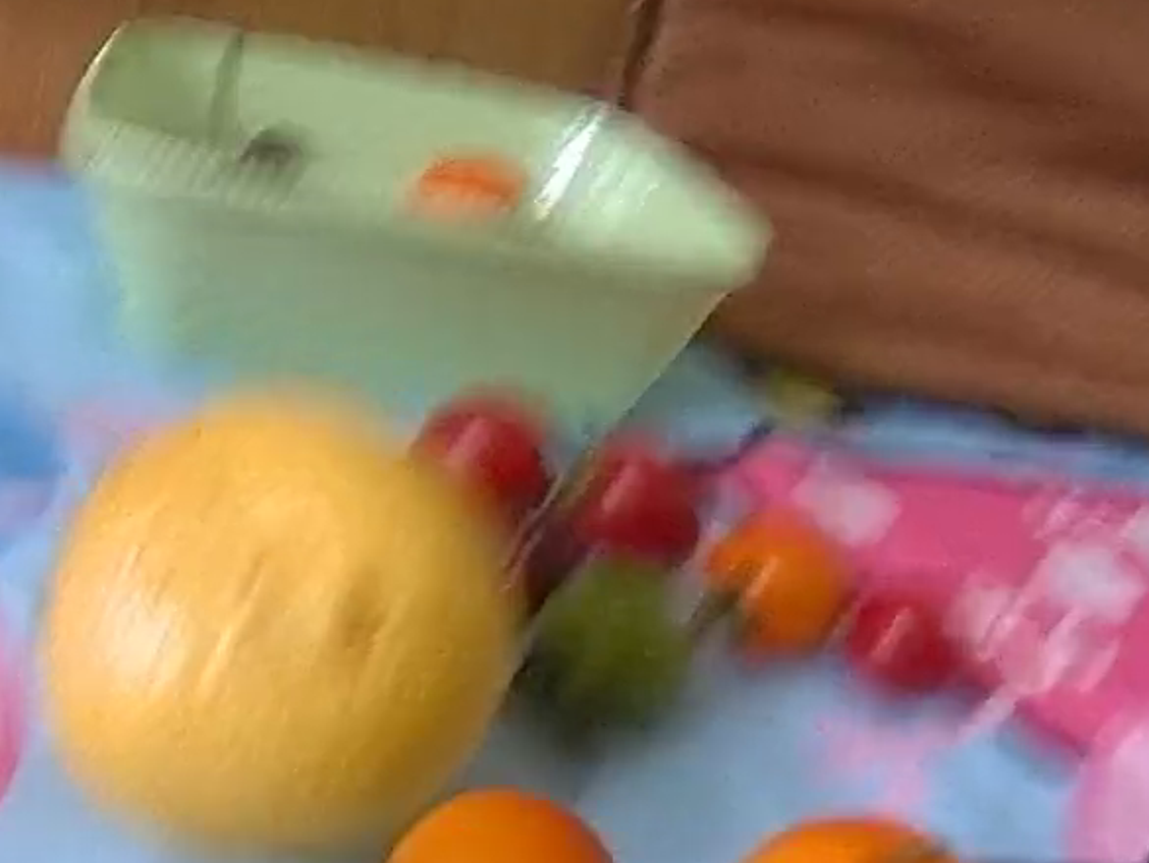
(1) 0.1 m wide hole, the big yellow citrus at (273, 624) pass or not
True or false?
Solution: True
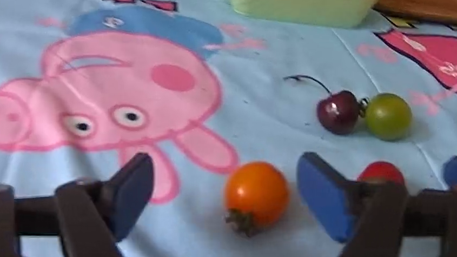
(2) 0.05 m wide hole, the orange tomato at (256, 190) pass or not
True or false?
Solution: True
